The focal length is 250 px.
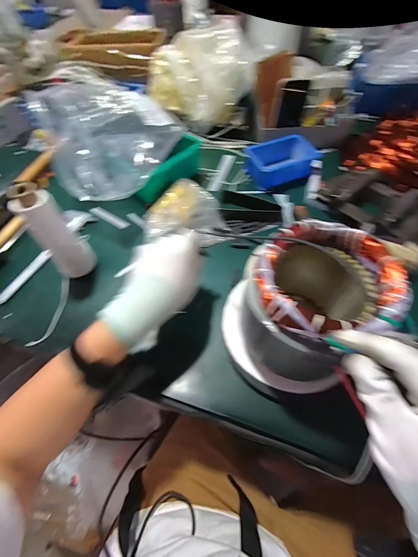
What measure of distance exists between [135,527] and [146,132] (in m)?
0.709

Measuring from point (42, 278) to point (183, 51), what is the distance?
625 mm

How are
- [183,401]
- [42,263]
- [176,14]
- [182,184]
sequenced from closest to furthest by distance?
[183,401]
[42,263]
[182,184]
[176,14]

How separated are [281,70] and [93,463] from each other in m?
1.018

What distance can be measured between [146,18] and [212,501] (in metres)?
1.641

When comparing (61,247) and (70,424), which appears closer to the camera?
(70,424)

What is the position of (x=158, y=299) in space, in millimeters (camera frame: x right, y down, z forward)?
(-62, 26, 312)

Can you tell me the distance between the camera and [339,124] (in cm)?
63.7

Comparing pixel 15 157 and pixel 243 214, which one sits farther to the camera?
pixel 15 157

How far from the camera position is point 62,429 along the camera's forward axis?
277 millimetres

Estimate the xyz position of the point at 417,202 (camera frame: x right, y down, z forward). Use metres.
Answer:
(0.397, -0.145, 0.480)

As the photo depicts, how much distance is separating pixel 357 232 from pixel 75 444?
0.910m

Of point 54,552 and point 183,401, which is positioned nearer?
point 183,401

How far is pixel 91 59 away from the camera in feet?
2.455

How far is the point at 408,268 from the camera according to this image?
425mm

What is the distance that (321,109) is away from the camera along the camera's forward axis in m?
0.599

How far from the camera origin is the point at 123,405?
0.746m

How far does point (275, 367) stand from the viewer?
327 mm

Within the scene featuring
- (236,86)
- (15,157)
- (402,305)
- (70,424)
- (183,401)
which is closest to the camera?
(402,305)

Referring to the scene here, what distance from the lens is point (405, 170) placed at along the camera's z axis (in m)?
0.576

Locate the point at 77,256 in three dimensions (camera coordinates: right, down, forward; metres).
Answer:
(-0.226, -0.037, 0.433)

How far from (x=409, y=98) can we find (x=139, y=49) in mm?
787

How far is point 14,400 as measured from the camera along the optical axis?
27.3cm
